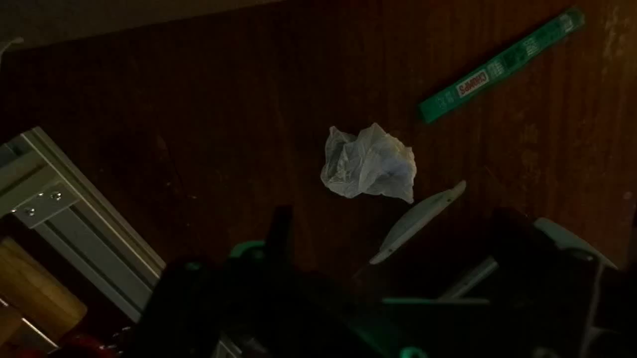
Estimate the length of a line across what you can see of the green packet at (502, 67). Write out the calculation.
Real size ≈ 3.5 cm
Edge pixels: (495, 56), (508, 76)
Size in pixels = √((508 − 495)² + (76 − 56)²) = 24 px
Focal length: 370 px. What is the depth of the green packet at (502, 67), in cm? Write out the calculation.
Depth = focal length × real size / size in pixels = 370 × 3.5 / 24 = 54.0 cm
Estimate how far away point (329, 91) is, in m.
0.51
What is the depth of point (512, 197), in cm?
62.6
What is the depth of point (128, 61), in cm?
45.9
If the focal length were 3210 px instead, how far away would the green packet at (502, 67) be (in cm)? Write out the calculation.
Depth = focal length × real size / size in pixels = 3210 × 3.5 / 24 = 468.1 cm
